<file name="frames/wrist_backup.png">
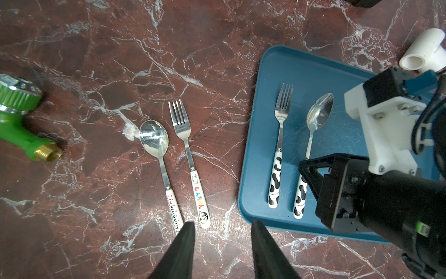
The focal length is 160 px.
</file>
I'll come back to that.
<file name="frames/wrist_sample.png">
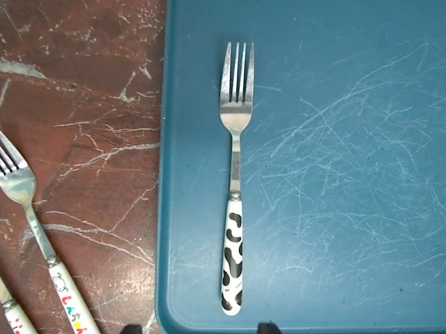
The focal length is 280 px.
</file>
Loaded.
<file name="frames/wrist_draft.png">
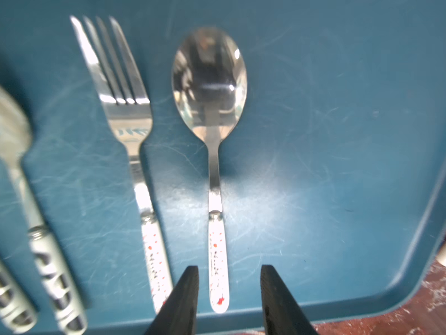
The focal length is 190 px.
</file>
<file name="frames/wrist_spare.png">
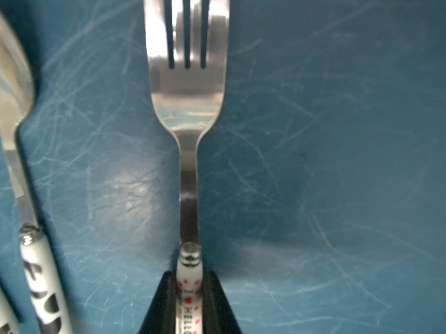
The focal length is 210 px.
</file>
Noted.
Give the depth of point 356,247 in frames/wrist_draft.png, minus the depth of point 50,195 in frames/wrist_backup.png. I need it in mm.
-60 millimeters
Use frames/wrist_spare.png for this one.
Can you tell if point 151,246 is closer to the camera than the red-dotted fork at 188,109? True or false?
false
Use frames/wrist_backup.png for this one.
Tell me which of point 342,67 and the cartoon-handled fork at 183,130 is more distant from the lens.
point 342,67
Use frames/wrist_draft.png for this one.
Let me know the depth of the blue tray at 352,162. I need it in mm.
122 millimeters
